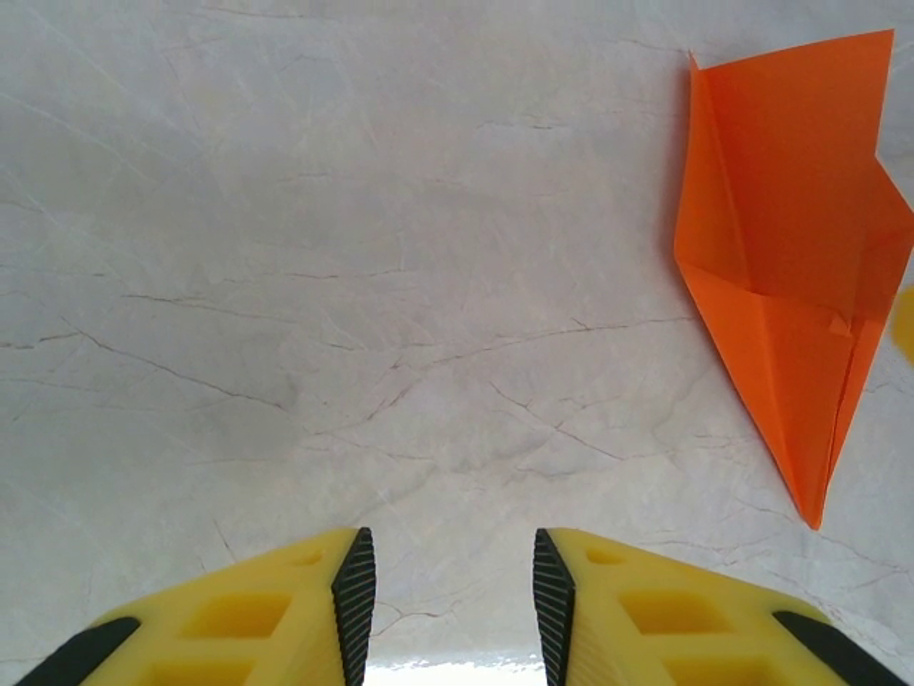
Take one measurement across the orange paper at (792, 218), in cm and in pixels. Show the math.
Actual size ≈ 18.6 cm
Edge pixels: (773, 53), (825, 497)
Apparent size = √((825 - 773)² + (497 - 53)²) = 447 px
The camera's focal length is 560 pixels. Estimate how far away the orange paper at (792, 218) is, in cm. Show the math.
Depth = focal length × actual size / apparent size = 560 × 18.6 / 447 = 23.3 cm
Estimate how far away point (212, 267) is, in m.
0.172
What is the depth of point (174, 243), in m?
0.169
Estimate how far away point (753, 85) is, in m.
0.232
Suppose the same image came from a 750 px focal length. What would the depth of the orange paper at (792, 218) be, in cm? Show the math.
Depth = focal length × actual size / apparent size = 750 × 18.6 / 447 = 31.2 cm
